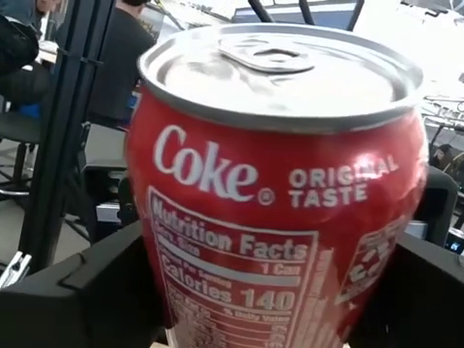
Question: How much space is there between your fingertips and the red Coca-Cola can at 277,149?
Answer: 6.2 centimetres

